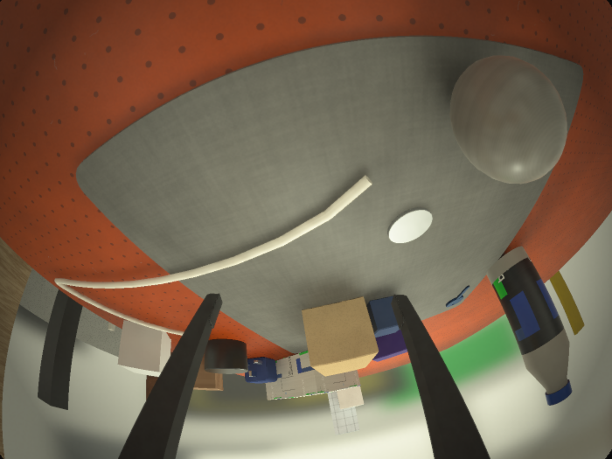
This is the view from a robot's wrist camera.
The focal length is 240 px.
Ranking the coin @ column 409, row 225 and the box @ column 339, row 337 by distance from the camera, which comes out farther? box
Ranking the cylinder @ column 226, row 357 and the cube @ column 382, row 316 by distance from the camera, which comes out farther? cylinder
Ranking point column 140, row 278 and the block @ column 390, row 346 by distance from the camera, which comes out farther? block @ column 390, row 346
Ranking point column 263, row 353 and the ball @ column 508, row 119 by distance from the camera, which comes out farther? point column 263, row 353
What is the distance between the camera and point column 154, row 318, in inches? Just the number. 6.6
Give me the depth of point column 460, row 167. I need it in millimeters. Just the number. 87
